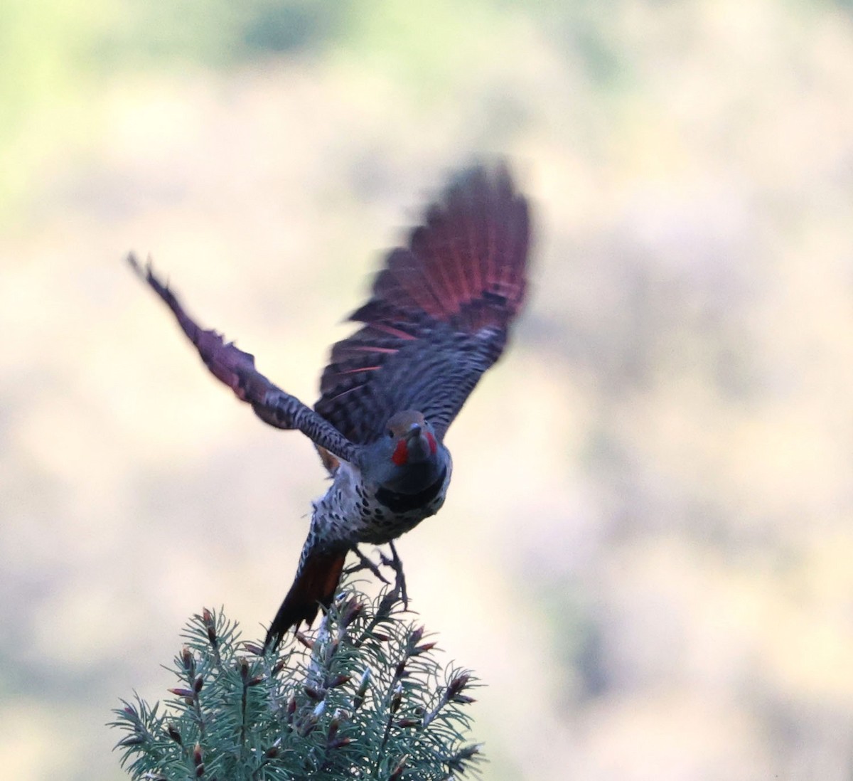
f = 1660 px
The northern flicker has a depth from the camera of one thousand sixty-one millimetres.
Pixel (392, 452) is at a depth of nine hundred seventy-five millimetres.
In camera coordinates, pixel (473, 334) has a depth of one thousand one hundred twenty-two millimetres.
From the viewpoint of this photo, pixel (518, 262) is one thousand one hundred sixty-six millimetres away.
